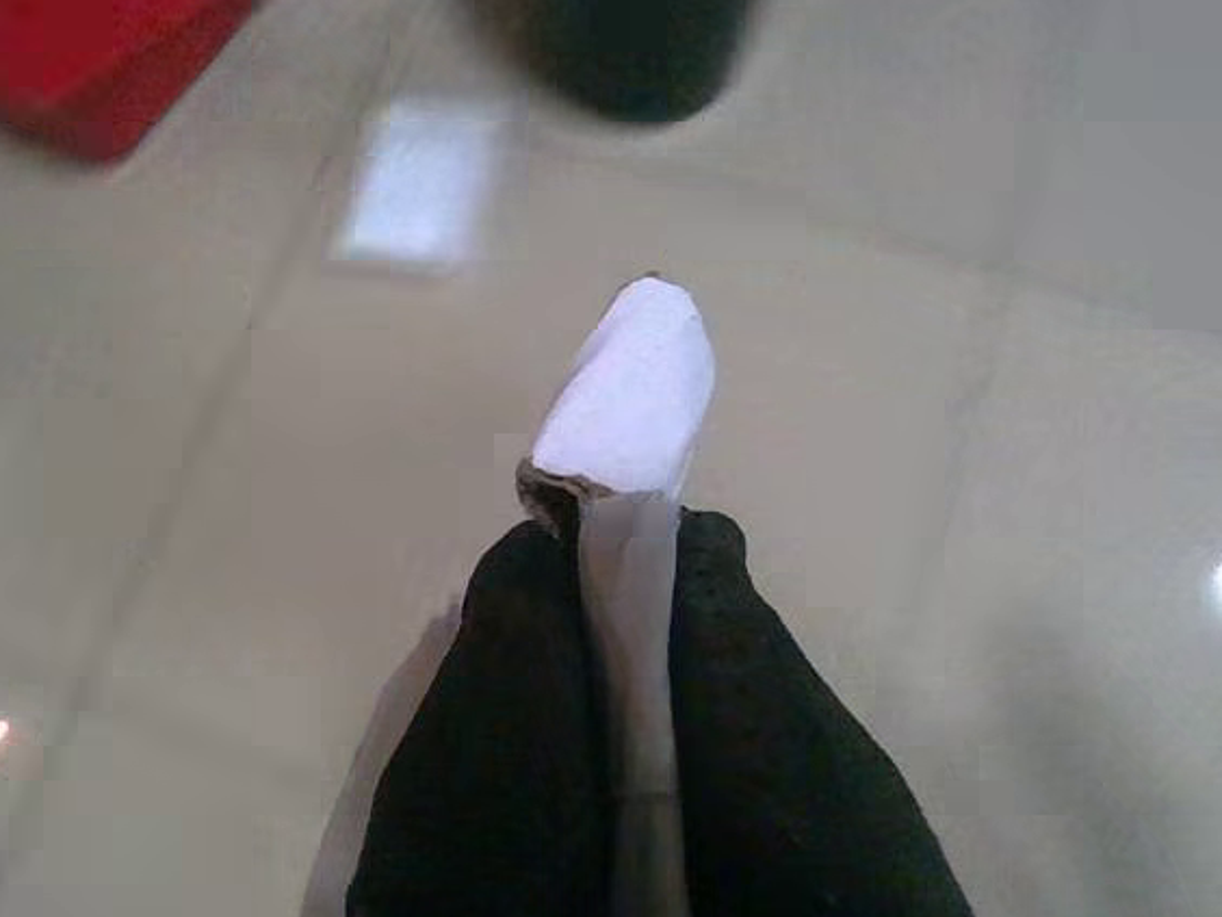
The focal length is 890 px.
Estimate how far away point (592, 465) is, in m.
0.080
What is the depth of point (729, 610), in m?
0.067
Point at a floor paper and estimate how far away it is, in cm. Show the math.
Location: (419, 183)
Opposite edges: (358, 168), (488, 202)
Apparent size = √((488 - 358)² + (202 - 168)²) = 134 px
Actual size ≈ 11.9 cm
Distance = focal length × actual size / apparent size = 890 × 11.9 / 134 = 79.0 cm
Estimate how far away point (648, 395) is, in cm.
8.6
